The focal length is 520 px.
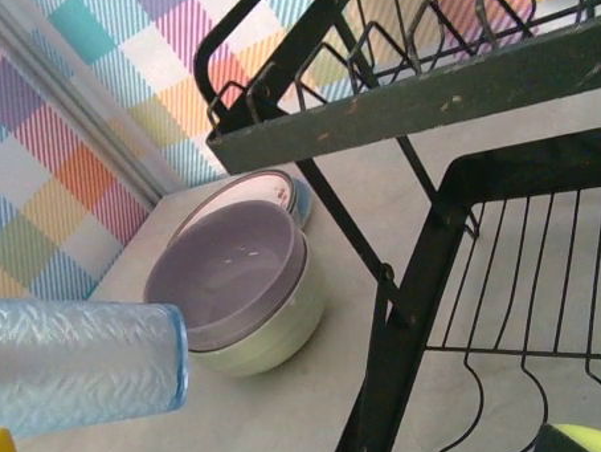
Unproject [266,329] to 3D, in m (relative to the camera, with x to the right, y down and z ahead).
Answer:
(-0.027, 0.082, 0.409)

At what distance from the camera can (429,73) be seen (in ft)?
0.510

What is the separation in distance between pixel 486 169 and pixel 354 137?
0.277 m

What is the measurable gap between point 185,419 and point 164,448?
32mm

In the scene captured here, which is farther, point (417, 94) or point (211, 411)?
point (211, 411)

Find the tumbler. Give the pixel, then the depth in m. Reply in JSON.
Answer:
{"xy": [48, 365], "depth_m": 0.261}

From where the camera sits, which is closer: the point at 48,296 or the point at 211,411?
the point at 211,411

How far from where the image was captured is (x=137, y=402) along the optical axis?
28.8 cm

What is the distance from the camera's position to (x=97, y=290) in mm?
814

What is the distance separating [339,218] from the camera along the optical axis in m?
0.298

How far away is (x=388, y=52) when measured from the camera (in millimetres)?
624

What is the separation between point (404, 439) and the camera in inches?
13.88

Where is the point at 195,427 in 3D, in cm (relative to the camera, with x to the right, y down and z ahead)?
(-9.8, 18.8, 46.8)

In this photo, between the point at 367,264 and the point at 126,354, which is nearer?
the point at 126,354

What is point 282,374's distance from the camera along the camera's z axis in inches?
18.04

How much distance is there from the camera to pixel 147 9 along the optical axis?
2.322 feet

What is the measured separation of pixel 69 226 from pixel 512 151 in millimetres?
715

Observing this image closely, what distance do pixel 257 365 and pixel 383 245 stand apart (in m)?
0.175
